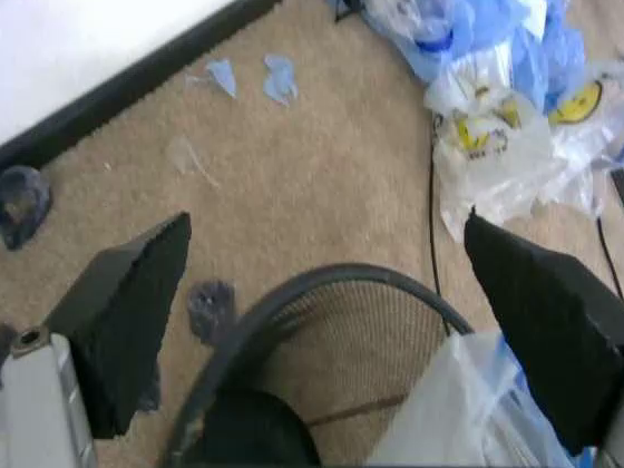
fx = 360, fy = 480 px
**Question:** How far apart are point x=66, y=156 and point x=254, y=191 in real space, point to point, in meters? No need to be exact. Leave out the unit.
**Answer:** 0.23

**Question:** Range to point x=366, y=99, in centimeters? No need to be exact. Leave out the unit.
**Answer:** 67

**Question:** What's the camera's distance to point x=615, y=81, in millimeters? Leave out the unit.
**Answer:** 740

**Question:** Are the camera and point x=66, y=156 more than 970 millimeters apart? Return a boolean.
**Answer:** false

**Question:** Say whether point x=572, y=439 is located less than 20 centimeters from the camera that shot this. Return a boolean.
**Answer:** true

